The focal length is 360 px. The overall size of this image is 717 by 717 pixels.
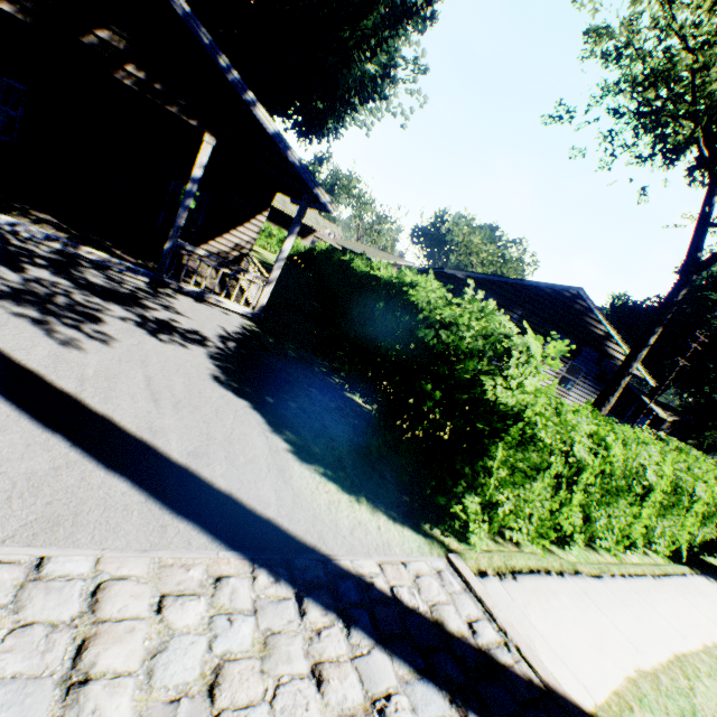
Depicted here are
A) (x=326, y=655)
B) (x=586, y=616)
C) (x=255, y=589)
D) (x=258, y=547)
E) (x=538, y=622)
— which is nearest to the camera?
(x=326, y=655)

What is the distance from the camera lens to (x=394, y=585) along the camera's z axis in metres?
3.59

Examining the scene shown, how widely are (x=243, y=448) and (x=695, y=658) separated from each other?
22.1 ft

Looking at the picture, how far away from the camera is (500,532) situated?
18.7 feet

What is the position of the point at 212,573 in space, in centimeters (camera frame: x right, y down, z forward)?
(-114, 167, 279)

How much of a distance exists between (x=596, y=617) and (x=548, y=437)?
2.46 metres

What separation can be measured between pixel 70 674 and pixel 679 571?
10776mm

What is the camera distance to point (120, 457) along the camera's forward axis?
3396 millimetres

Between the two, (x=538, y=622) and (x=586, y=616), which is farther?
(x=586, y=616)

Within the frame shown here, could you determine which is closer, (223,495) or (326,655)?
(326,655)

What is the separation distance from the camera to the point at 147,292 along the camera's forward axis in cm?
784

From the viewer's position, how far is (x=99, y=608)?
222 cm

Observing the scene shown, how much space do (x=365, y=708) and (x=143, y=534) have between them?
6.65 ft

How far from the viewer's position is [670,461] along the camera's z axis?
6656 millimetres

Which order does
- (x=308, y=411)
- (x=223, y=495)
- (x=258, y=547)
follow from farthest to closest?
(x=308, y=411)
(x=223, y=495)
(x=258, y=547)

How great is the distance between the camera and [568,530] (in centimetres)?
516

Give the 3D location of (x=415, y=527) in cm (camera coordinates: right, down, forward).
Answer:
(74, 221, 470)

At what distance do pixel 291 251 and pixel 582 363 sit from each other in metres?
26.6

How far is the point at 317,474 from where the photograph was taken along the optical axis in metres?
4.71

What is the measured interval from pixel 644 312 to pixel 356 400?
223 feet

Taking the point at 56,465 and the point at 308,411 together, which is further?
the point at 308,411

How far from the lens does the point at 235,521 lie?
3.37 m

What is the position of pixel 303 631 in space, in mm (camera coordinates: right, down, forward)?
(-418, 2055, 2701)
